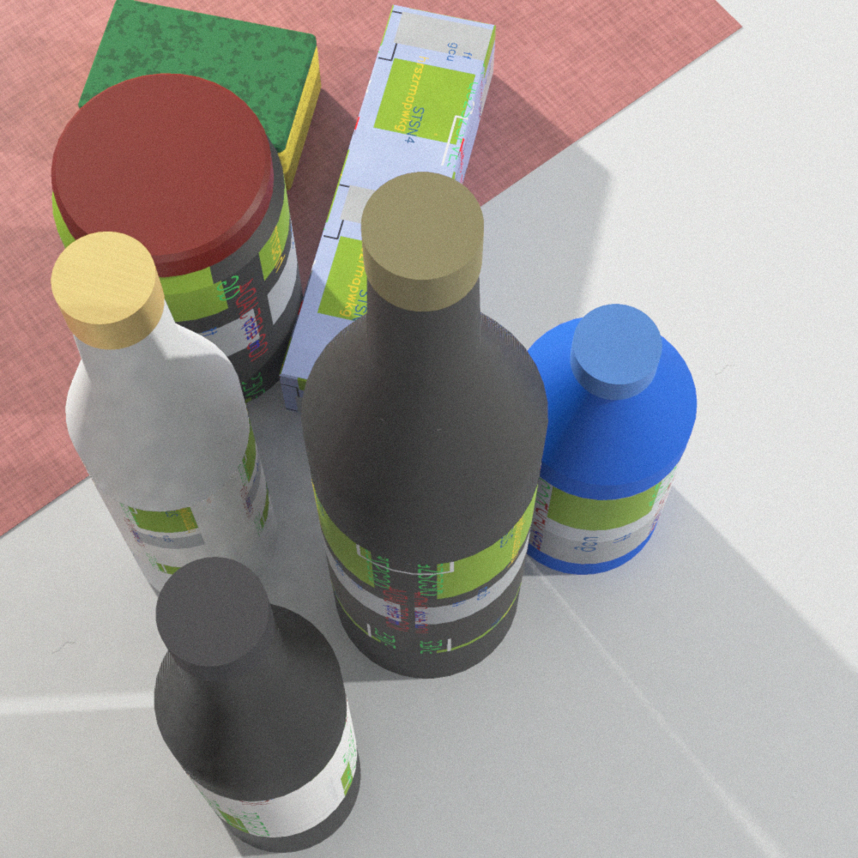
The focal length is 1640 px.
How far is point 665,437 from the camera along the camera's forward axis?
579 millimetres

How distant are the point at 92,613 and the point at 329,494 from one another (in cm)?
20.7

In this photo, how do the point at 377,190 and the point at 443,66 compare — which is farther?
the point at 443,66

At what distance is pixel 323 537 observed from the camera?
578mm

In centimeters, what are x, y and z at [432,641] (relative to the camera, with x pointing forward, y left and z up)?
(61.0, -0.1, -7.9)

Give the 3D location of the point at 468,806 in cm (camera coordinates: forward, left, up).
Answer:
(64.3, -1.5, -14.8)

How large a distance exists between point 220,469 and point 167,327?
0.077m

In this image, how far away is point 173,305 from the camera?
1.993 ft

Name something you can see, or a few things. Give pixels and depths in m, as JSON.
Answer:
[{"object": "jar", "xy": [190, 209], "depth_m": 0.590}]

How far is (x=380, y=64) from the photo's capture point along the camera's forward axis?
0.731 metres

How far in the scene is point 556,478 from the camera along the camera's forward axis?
0.590 m

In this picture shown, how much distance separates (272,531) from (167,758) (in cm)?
9.9

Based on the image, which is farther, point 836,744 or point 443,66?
point 443,66

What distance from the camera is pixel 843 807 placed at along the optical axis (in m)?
0.643

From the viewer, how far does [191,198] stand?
591 mm

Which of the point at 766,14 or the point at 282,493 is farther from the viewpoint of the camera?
the point at 766,14

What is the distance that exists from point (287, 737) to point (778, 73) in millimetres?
433

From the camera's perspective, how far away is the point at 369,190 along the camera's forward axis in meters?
0.706
